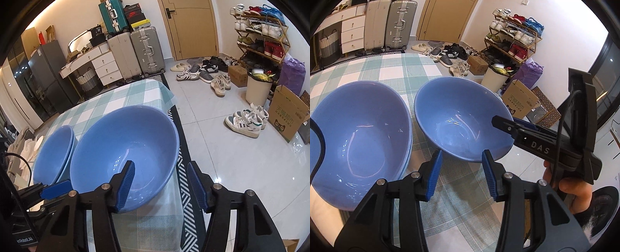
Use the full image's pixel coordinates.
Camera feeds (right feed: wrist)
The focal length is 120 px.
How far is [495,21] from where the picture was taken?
1.110 metres

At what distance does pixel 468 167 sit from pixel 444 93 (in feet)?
0.486

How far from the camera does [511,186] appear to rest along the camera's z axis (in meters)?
0.061

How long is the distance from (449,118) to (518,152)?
36.59 inches

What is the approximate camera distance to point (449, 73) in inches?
48.49

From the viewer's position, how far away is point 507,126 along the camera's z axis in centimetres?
15.7

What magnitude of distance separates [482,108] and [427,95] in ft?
0.385

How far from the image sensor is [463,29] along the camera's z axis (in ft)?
6.271

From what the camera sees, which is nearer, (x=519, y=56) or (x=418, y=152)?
(x=418, y=152)

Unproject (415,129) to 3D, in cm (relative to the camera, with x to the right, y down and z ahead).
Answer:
(-9.1, 1.7, 22.1)

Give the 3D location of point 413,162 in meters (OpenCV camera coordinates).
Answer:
(-0.082, 0.070, 0.182)

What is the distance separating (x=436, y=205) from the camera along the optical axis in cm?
15.0

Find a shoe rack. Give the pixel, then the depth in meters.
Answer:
(515, 43), 1.115 meters

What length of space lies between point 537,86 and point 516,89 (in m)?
0.507

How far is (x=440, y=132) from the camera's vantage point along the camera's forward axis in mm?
223

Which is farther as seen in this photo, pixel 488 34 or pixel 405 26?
pixel 488 34

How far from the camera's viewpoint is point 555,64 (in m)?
0.948

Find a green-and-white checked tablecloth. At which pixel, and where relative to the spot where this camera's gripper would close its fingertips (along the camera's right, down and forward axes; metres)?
(387,66), offset (-0.247, -0.218, 0.181)

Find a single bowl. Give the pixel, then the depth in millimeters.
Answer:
[461,120], 251 millimeters

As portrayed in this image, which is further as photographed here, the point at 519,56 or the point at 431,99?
the point at 519,56
